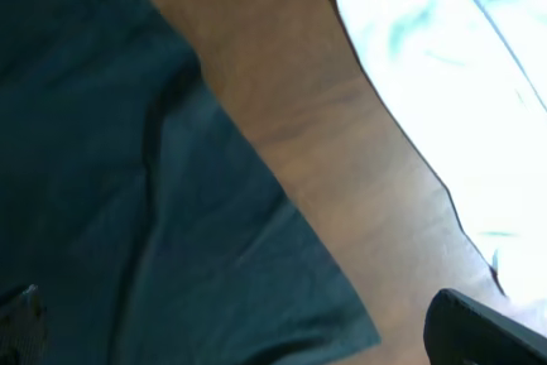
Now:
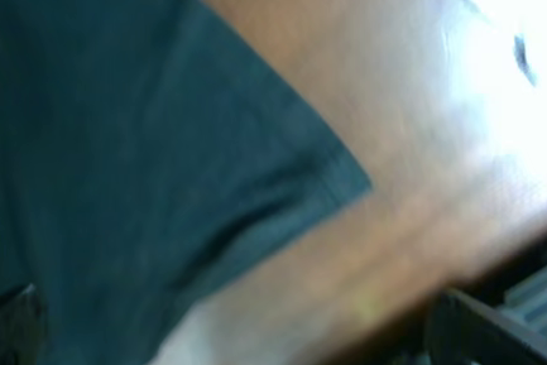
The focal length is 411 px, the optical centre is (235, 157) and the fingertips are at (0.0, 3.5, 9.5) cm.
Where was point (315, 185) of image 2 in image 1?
[339, 334]
